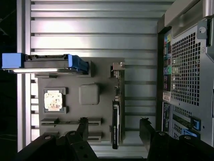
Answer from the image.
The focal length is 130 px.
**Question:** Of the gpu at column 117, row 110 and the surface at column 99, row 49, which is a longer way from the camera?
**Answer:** The surface at column 99, row 49

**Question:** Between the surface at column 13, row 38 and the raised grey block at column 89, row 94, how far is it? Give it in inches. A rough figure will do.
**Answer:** 53 in

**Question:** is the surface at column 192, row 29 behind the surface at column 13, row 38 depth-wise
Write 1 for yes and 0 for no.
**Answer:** 0

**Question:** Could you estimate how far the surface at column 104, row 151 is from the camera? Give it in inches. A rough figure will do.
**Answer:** 13 in

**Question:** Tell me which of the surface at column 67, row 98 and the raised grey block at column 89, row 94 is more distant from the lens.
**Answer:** The surface at column 67, row 98

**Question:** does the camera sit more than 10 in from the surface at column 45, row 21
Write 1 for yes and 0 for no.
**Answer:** 1

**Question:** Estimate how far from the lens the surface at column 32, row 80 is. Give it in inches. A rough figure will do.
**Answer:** 13 in

